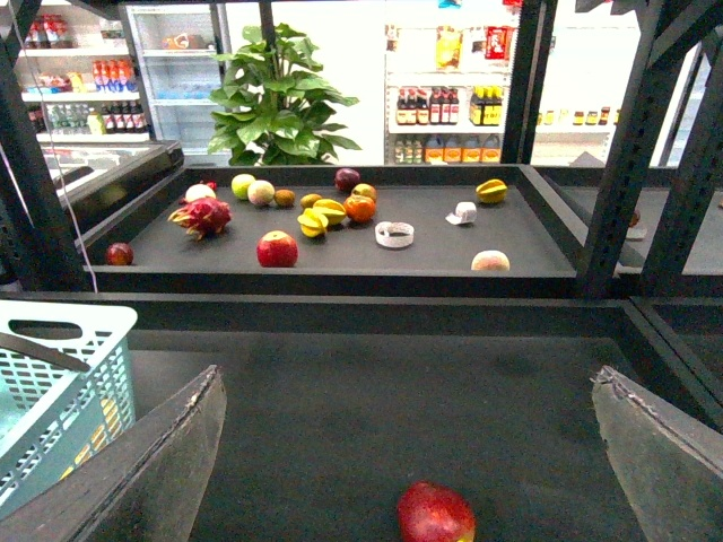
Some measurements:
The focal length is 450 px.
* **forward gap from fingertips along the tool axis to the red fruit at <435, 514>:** 8 inches
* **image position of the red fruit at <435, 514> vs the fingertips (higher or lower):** lower
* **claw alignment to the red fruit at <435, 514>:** 3 inches right and 15 inches down
